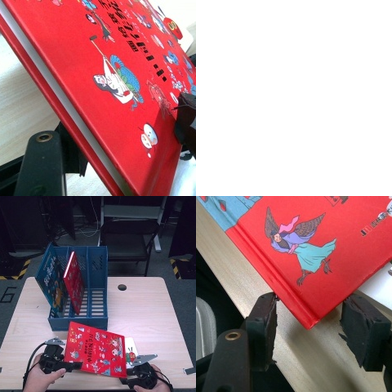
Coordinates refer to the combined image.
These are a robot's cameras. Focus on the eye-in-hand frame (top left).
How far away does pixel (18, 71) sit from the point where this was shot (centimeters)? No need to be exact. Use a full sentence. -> From where the picture was taken, pixel (18, 71) is about 19cm away.
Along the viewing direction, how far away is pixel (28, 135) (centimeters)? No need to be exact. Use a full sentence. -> Looking through the camera, pixel (28, 135) is about 17cm away.
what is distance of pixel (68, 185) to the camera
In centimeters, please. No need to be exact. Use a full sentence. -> In this image, the depth of pixel (68, 185) is roughly 17cm.
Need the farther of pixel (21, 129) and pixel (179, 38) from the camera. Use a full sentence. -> Comparing pixel (179, 38) and pixel (21, 129), the more distant object is pixel (179, 38).
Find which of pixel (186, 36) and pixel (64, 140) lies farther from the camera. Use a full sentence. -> Of pixel (186, 36) and pixel (64, 140), the more remote from the camera is pixel (186, 36).
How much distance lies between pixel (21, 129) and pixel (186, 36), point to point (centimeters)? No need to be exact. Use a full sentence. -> The straight-line distance between pixel (21, 129) and pixel (186, 36) is 29cm.
